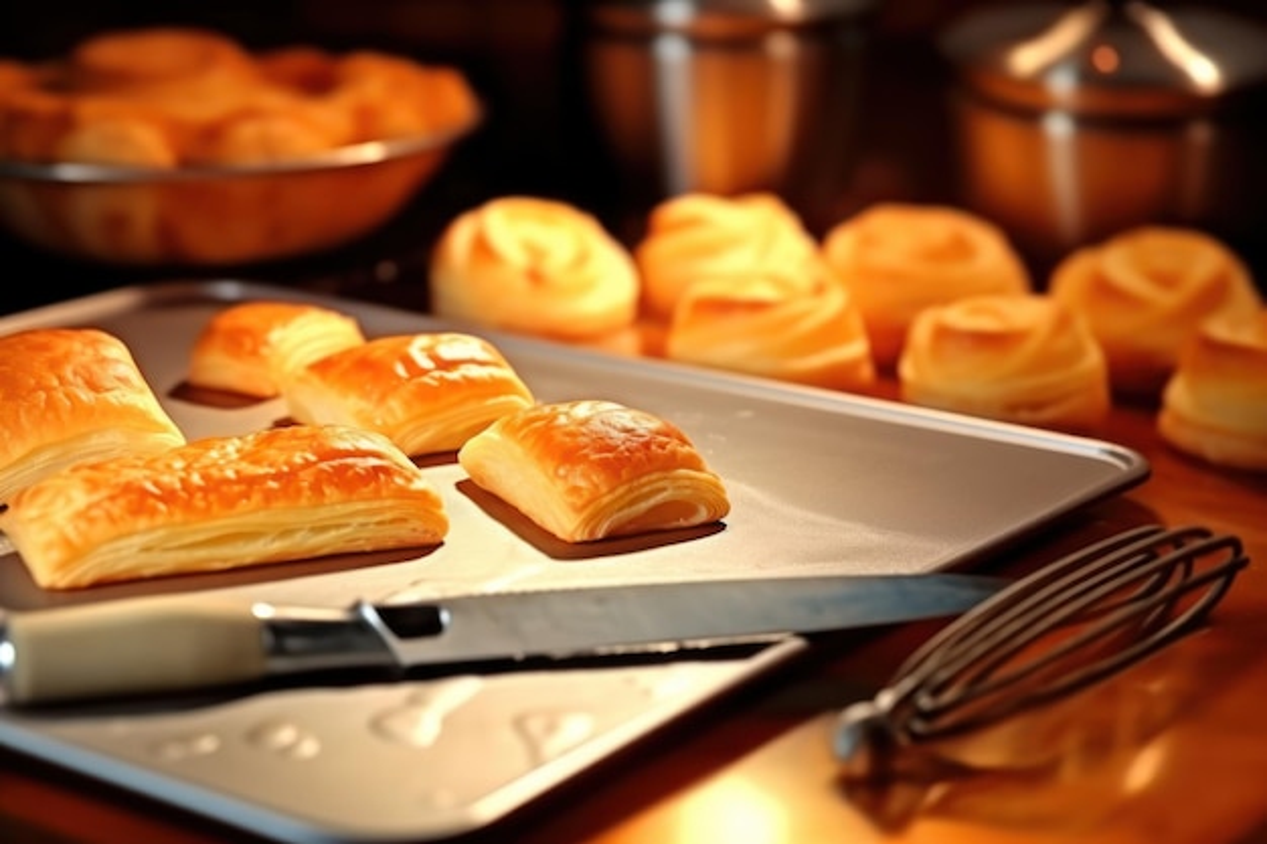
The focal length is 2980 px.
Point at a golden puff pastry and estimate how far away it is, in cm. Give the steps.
Position in the image: (596, 470)
Edge pixels: (458, 452), (725, 492)
Size in pixels = sqrt((725 - 458)^2 + (492 - 452)^2) = 270 px
True size: about 9.4 cm
Depth = focal length * true size / size in pixels = 2980 * 9.4 / 270 = 103.7 cm
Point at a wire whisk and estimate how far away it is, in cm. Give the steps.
Position in the image: (1045, 642)
Edge pixels: (834, 747), (1239, 541)
Size in pixels = sqrt((1239 - 834)^2 + (747 - 541)^2) = 454 px
True size: about 14.3 cm
Depth = focal length * true size / size in pixels = 2980 * 14.3 / 454 = 93.9 cm
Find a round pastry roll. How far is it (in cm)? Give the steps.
Position in the image: (774, 326)
Edge pixels: (674, 312), (867, 341)
Size in pixels = sqrt((867 - 674)^2 + (341 - 312)^2) = 195 px
True size: about 8.2 cm
Depth = focal length * true size / size in pixels = 2980 * 8.2 / 195 = 125.3 cm
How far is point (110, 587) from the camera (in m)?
0.974
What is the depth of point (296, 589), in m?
0.977
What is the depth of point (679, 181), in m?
1.495
